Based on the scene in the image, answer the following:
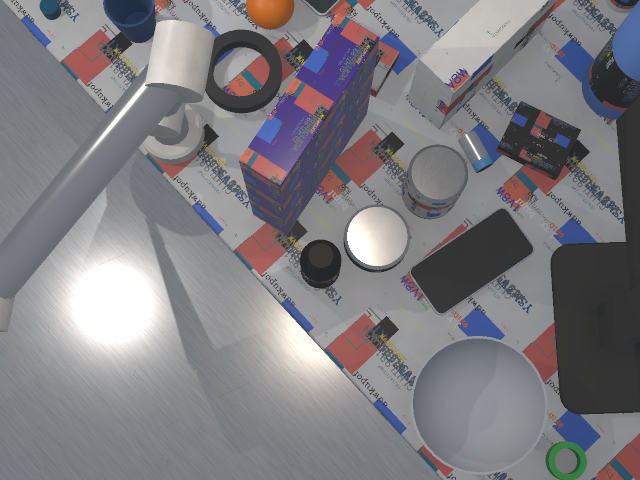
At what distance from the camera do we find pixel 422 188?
136.5 cm

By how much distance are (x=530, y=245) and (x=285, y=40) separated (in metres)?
0.43

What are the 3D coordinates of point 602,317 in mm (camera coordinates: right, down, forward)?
(357, 98, 1417)

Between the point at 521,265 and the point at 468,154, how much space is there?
0.527 ft

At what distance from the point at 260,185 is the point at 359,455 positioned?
1045mm

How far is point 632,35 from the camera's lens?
1272 millimetres

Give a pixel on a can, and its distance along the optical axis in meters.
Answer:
(376, 238), 1.430 meters

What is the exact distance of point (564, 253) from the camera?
57.25 inches

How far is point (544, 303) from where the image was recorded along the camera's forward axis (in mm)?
1453

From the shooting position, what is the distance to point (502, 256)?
145.5cm

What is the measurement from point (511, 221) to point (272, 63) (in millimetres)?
377

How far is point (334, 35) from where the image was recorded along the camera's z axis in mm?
1205

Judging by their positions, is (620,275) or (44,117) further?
(44,117)

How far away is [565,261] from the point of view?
4.765 ft

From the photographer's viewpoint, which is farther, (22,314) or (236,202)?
(22,314)

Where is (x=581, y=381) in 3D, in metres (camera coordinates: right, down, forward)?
(0.333, 0.180, 1.426)

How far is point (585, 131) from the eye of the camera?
1.49 metres
